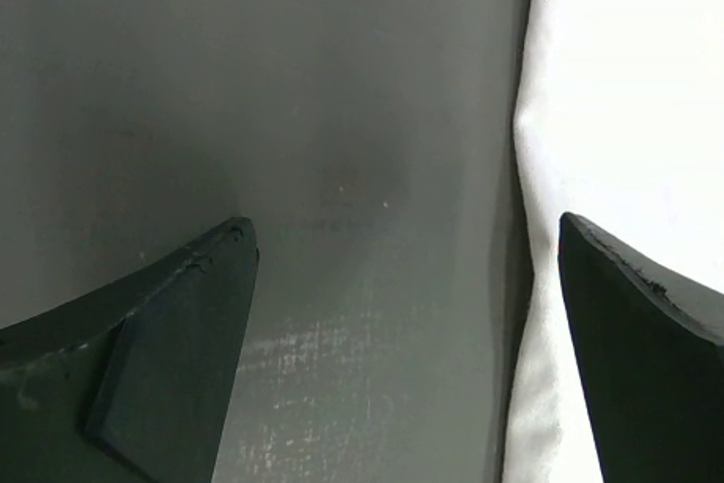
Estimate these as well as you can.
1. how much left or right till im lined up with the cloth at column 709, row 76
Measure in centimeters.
11.2 centimeters right
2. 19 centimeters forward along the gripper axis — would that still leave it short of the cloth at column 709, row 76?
no
